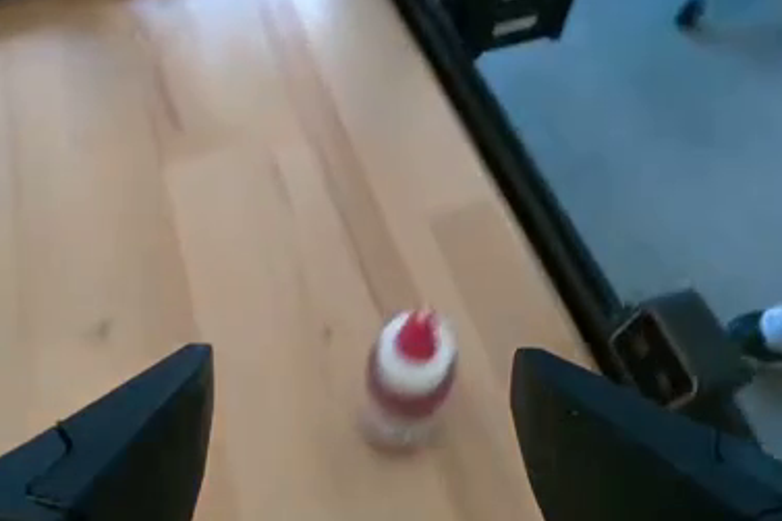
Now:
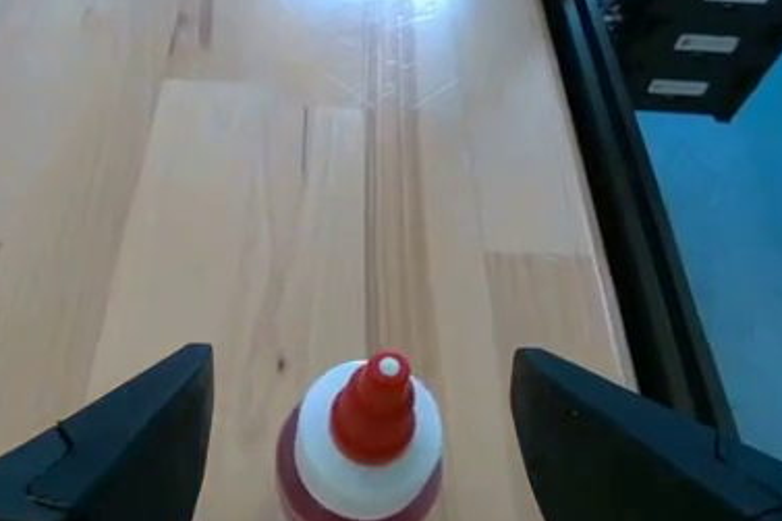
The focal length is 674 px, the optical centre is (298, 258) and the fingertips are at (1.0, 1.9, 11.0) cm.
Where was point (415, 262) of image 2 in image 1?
[385, 240]
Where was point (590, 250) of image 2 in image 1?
[492, 196]
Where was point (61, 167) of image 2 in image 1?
[122, 255]
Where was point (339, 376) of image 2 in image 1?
[395, 325]
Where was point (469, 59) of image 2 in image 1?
[367, 80]
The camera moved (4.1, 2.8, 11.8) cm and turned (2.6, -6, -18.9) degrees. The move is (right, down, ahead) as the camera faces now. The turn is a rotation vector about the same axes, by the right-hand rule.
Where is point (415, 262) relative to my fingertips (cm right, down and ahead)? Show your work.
In image 1: (385, 240)
Lens distortion: small
Without the rotation = (385, 240) rotated by (-2.6, 6, 18.9) degrees = (453, 311)
Shift in y = 311 - 262 = 49 px
Pixels from centre = 311 - 258 = 53 px
Depth = (focal length * move down - pixels from centre * move ahead) / shift = (674 * 2.8 - 53 * 11.8) / 49 = (1887.2 - 625.4) / 49 = 1261.8 / 49 = 25.8 cm
Right of the camera = (x - centre x) * depth / focal length = (415 - 298) * 25.8 / 674 = 4.5 cm
Down from the camera = (y - centre y) * depth / focal length = (262 - 258) * 25.8 / 674 = 0.2 cm
From the fingertips = (right, down, depth) - fingertips = (4.5, 0.2, 25.8) - (1.0, 1.9, 11.0) = (3.5, -1.7, 14.8) cm
If I closed now, would that point be between the fingertips? no
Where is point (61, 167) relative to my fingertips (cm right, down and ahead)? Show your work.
In image 1: (122, 255)
Lens distortion: small
Without the rotation = (122, 255) rotated by (-2.6, 6, 18.9) degrees = (200, 241)
Shift in x = 200 - 61 = 139 px
Pixels from centre = 200 - 298 = -98 px
Depth = (focal length * move right - pixels from centre * move ahead) / shift = (674 * 4.1 - (-98) * 11.8) / 139 = (2763.4 - (-1156.4)) / 139 = 3919.8 / 139 = 28.2 cm
Right of the camera = (x - centre x) * depth / focal length = (61 - 298) * 28.2 / 674 = -9.9 cm
Down from the camera = (y - centre y) * depth / focal length = (167 - 258) * 28.2 / 674 = -3.8 cm
From the fingertips = (right, down, depth) - fingertips = (-9.9, -3.8, 28.2) - (1.0, 1.9, 11.0) = (-10.9, -5.7, 17.2) cm
If I closed now, would that point be between the fingertips? no
